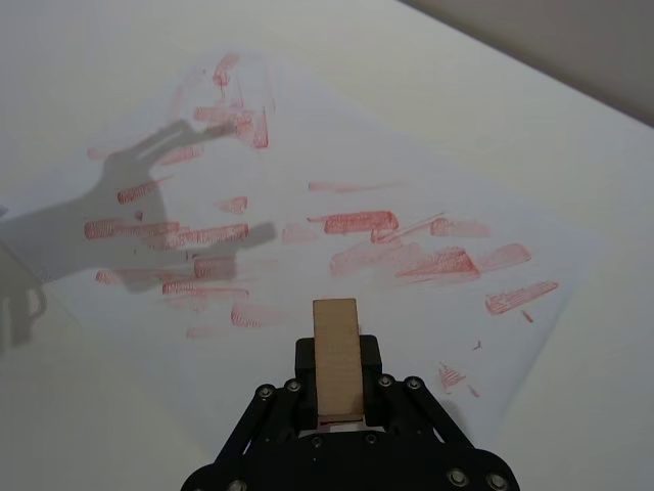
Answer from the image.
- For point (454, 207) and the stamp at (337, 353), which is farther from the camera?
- point (454, 207)
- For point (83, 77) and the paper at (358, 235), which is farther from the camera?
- point (83, 77)
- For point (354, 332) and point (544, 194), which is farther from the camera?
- point (544, 194)
